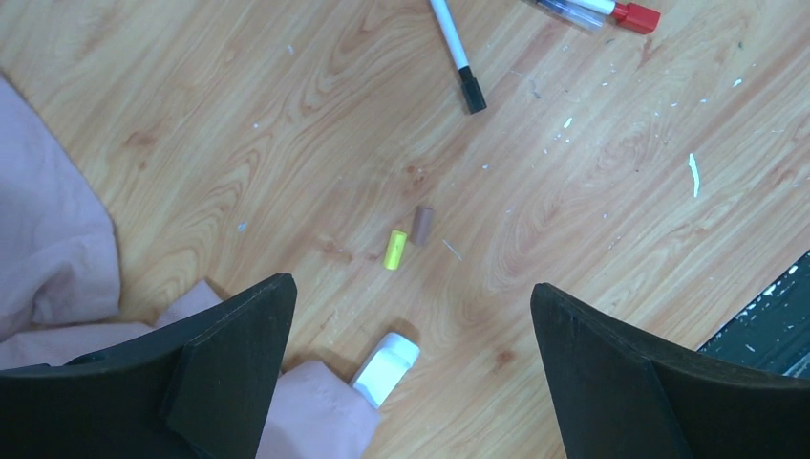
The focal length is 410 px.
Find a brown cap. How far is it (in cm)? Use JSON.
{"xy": [423, 219], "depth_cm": 32.7}
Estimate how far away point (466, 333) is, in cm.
34.9
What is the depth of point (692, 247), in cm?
32.6
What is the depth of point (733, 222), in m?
0.321
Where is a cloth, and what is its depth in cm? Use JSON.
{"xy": [60, 279], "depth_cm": 32.5}
